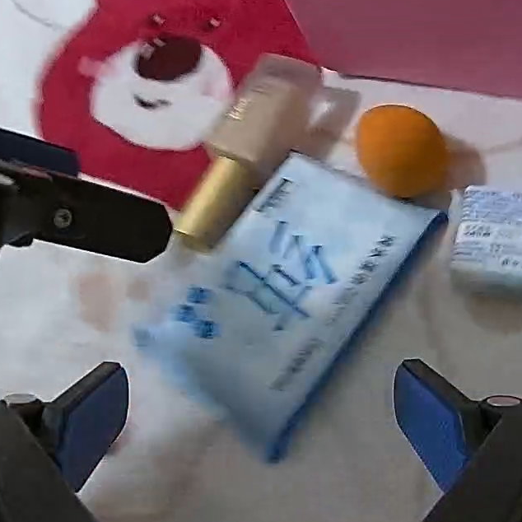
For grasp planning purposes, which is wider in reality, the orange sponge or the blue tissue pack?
blue tissue pack

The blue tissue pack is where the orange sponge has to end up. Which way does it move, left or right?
left

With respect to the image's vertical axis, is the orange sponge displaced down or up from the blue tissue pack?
up

